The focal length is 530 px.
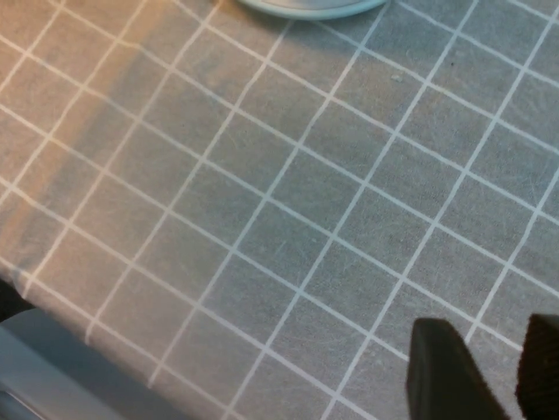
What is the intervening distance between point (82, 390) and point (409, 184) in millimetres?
478

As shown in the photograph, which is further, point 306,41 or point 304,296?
point 306,41

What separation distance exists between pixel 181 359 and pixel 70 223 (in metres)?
0.110

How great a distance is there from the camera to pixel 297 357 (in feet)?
1.014

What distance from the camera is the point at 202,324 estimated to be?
12.46 inches

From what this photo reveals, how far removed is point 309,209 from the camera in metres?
0.327

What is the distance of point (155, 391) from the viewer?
312 millimetres

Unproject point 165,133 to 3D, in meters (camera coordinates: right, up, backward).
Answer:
(-0.073, 0.049, -0.343)

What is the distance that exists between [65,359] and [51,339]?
32mm

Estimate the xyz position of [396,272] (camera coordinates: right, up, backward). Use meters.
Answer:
(0.070, -0.038, -0.316)

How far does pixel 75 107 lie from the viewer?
0.351 metres

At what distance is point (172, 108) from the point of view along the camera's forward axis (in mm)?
346

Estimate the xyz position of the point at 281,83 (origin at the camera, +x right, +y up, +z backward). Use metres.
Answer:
(0.001, 0.082, -0.345)

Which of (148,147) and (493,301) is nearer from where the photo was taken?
(493,301)

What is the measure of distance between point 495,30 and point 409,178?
0.115 m

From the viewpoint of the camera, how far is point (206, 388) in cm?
30.9

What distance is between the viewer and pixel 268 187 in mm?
332

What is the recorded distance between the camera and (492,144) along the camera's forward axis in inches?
12.92

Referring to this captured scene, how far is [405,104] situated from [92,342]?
243 millimetres

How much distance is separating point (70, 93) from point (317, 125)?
0.163 m
